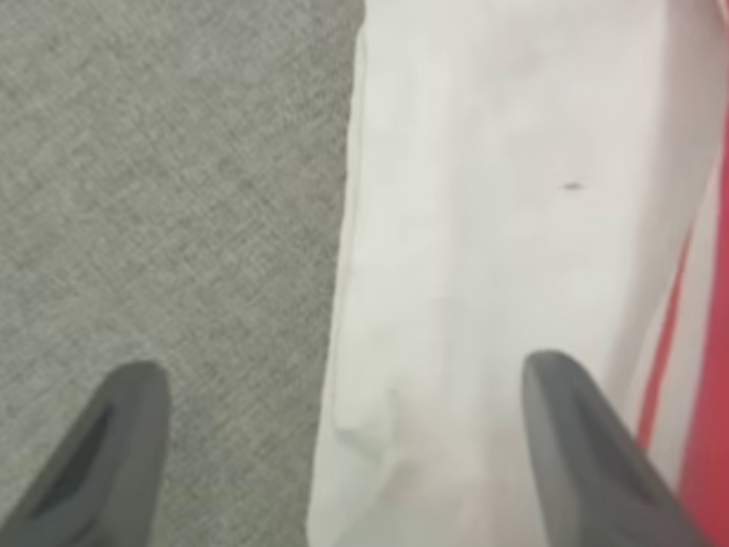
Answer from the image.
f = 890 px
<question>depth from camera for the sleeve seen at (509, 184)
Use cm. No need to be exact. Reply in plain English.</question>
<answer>Along the camera's viewing axis, the sleeve seen at (509, 184) is 14 cm out.</answer>
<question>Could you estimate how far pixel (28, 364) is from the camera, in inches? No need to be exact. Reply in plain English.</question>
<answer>Pixel (28, 364) has a depth from the camera of 6 in.</answer>
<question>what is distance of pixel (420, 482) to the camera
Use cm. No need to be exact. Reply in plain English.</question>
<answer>From where the picture was taken, pixel (420, 482) is about 12 cm away.</answer>
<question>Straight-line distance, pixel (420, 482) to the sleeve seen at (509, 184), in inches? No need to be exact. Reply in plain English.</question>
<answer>Straight-line distance, pixel (420, 482) to the sleeve seen at (509, 184): 2 in.</answer>
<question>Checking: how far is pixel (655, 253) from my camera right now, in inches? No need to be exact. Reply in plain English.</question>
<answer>Measured from the camera, pixel (655, 253) is 5 in away.</answer>
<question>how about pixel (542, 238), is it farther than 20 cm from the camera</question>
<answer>No.</answer>
